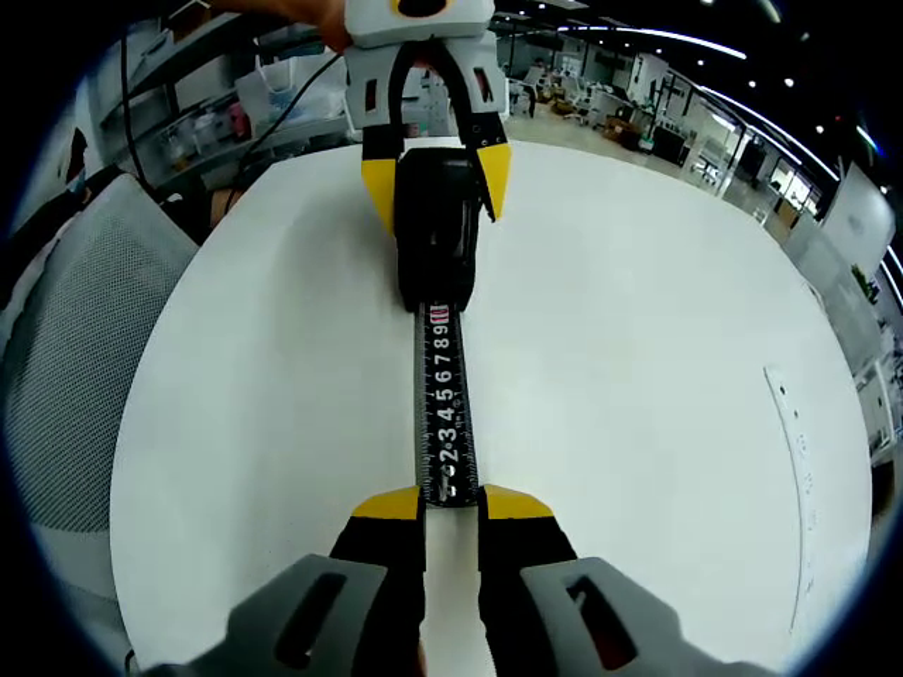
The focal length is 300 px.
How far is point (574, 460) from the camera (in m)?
0.136
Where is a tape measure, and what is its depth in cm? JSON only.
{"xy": [449, 483], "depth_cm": 11.8}
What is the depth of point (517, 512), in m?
0.083
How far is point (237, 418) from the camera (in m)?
0.137
